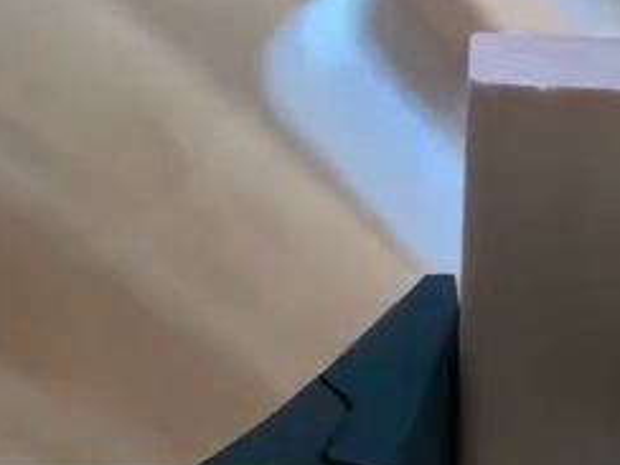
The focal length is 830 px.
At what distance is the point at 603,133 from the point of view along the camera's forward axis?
0.240 feet

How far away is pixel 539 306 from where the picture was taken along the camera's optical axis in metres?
0.080

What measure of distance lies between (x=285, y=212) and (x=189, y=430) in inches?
2.71

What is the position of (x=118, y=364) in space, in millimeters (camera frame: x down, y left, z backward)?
(34, 49, -238)

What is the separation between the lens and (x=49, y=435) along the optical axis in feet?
0.752

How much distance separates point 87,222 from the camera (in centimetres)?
23.6

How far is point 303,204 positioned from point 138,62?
0.213 feet

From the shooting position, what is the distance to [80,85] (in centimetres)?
23.6

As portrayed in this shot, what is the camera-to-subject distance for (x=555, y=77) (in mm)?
76

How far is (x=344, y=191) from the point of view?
0.275m

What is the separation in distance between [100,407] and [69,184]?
0.059 meters

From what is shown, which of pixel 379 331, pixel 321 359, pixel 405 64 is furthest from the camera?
pixel 405 64

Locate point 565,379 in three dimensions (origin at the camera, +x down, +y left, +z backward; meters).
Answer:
(0.015, -0.026, -0.082)

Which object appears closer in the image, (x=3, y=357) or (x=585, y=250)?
(x=585, y=250)

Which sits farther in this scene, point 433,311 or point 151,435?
point 151,435

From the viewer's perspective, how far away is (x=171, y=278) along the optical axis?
9.71 inches

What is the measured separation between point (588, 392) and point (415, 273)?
0.682 feet

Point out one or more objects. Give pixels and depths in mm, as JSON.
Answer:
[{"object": "plain tan wooden bar", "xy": [618, 189], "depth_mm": 75}]
